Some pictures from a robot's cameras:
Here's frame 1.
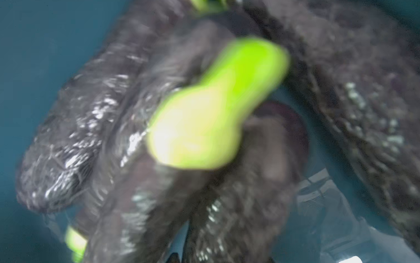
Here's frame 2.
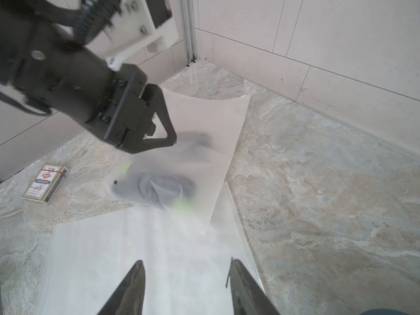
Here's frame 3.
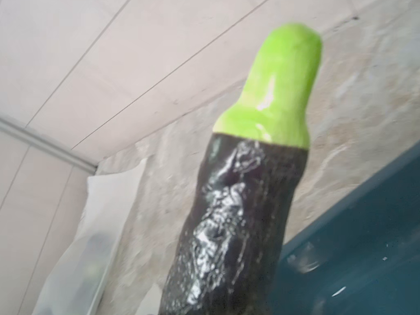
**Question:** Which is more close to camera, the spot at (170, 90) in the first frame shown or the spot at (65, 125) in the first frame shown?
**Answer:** the spot at (170, 90) in the first frame shown

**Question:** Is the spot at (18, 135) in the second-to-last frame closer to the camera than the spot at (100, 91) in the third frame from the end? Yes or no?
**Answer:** no

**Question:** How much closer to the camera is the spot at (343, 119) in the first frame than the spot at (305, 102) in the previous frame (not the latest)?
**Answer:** 16.7 inches

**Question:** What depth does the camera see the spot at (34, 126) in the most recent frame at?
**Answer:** 27.6 inches

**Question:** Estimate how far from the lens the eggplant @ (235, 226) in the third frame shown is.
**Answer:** 2.9 inches

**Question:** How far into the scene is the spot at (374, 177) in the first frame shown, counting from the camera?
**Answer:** 2.4 inches

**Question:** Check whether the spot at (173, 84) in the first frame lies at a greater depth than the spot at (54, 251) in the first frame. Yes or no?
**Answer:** no

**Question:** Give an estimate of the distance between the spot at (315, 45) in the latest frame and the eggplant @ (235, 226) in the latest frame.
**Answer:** 2.1 inches

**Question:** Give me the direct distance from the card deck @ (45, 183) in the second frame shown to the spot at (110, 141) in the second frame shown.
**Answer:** 13.8 inches

